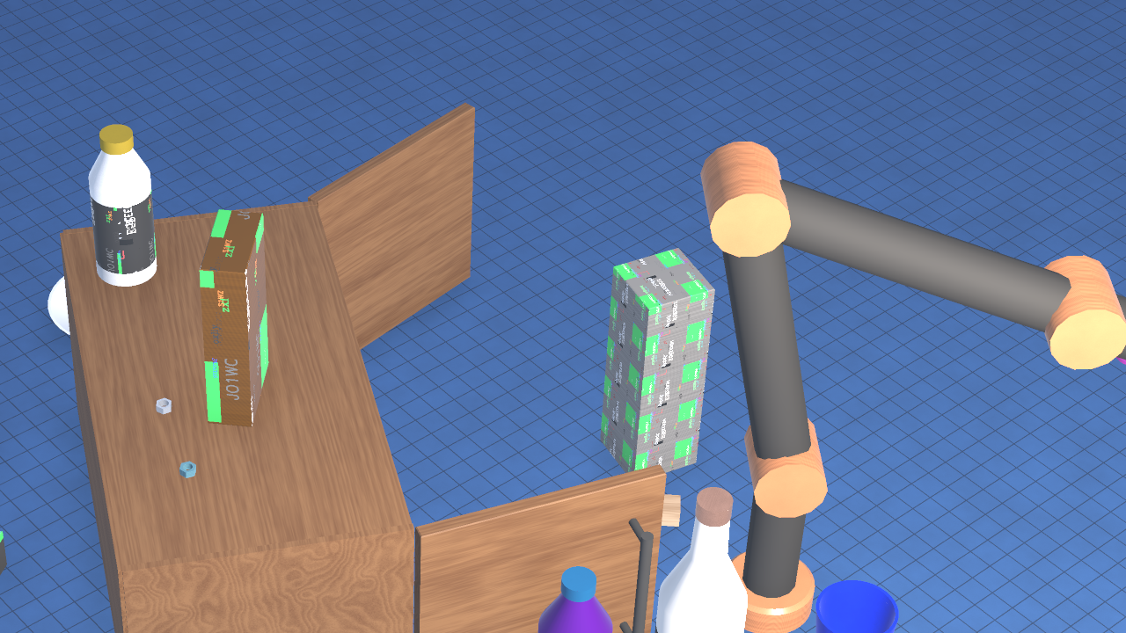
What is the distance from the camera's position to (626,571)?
7.473 ft

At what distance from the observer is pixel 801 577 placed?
94.49 inches

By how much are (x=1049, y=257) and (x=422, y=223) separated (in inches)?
28.48

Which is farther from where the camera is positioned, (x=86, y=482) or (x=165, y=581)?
(x=86, y=482)

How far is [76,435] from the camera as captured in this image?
8.380 ft

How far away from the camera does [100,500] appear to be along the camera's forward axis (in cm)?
227.5

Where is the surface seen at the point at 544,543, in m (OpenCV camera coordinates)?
(-0.016, 0.198, 2.211)

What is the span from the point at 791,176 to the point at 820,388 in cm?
37.2

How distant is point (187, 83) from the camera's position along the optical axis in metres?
3.035

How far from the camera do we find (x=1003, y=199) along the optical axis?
2.934m

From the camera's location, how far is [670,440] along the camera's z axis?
8.281 ft

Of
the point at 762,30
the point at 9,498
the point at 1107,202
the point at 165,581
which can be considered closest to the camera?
the point at 165,581

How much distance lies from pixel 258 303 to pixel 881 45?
121.2 centimetres

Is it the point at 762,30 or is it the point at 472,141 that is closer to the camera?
the point at 472,141

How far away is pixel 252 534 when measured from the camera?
2.136 m

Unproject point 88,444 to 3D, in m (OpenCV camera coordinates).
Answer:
(-0.449, 0.121, 2.402)

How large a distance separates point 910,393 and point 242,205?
77.9cm
